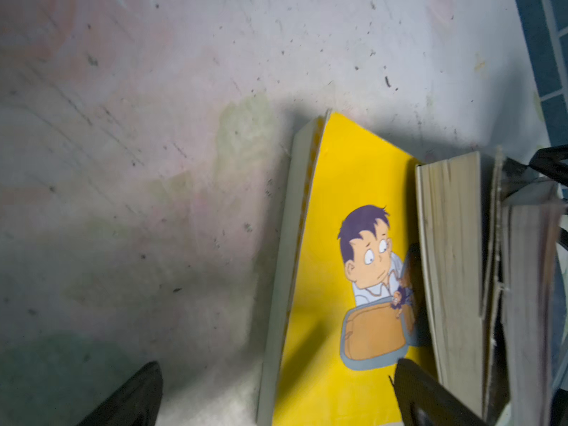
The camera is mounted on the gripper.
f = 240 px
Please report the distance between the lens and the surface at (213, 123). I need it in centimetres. 11.4 centimetres, roughly.
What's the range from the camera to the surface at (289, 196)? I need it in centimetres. About 12.7 centimetres.
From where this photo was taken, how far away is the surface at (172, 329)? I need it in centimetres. 9.7 centimetres or so.
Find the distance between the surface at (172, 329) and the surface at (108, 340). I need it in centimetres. It comes to 2.3 centimetres.
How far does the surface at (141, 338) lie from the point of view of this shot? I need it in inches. The depth is 3.6 inches.
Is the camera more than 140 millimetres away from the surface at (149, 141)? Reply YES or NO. NO
